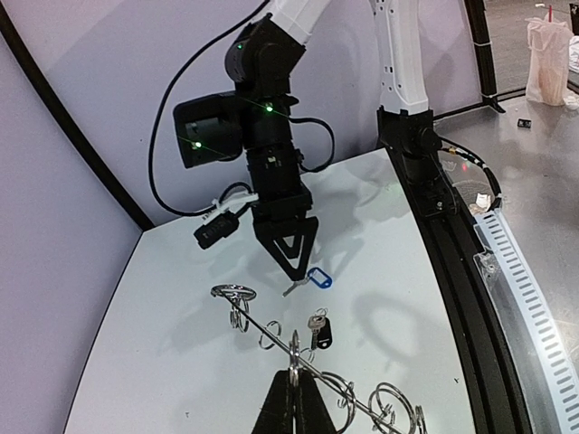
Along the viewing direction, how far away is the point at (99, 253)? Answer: 71.3 centimeters.
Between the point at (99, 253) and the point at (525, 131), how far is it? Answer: 103.7 centimeters.
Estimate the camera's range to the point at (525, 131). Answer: 48.1 centimeters.
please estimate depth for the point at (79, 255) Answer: 64.9 centimeters.
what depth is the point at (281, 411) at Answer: 6.7 centimeters.
